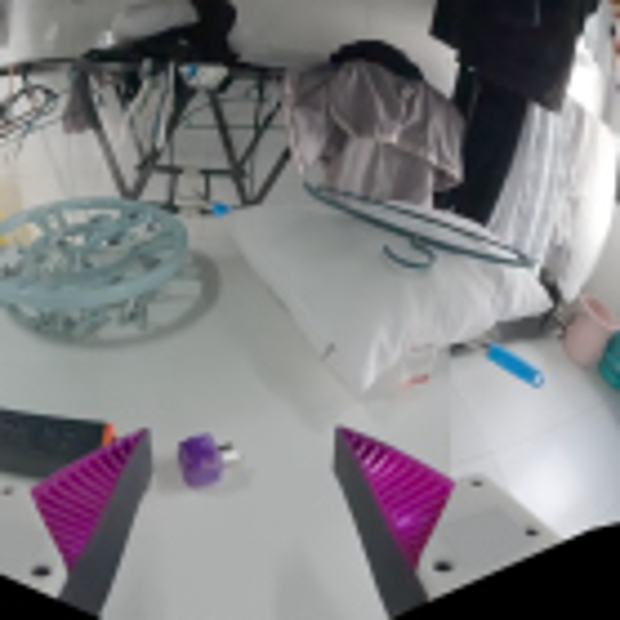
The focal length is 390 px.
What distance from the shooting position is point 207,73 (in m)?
0.884

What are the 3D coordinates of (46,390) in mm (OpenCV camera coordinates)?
(-274, 91, 340)

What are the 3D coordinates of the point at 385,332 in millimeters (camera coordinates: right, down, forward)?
(81, 24, 409)

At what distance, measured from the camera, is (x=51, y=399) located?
1.093 ft

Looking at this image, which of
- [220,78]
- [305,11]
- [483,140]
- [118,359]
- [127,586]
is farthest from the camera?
[305,11]

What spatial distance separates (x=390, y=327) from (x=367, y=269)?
75 millimetres

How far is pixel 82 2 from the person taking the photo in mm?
936

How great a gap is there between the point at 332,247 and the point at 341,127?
0.673m

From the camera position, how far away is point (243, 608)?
0.742ft

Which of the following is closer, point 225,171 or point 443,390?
point 443,390

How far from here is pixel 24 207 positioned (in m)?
1.410

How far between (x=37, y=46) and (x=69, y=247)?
1268 mm

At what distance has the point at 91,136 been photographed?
134.8 centimetres

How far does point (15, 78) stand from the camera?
716mm

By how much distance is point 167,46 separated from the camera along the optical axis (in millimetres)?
891

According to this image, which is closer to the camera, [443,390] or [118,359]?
[118,359]

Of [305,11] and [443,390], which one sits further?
[305,11]

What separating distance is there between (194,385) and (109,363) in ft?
0.339

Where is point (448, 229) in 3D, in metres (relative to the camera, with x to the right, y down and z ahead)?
(0.214, -0.118, 0.562)

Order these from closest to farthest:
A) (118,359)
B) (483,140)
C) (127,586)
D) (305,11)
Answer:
1. (127,586)
2. (118,359)
3. (483,140)
4. (305,11)

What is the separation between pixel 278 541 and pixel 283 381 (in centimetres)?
19.8

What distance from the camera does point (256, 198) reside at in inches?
47.85

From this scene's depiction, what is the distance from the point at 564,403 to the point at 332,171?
1.825m
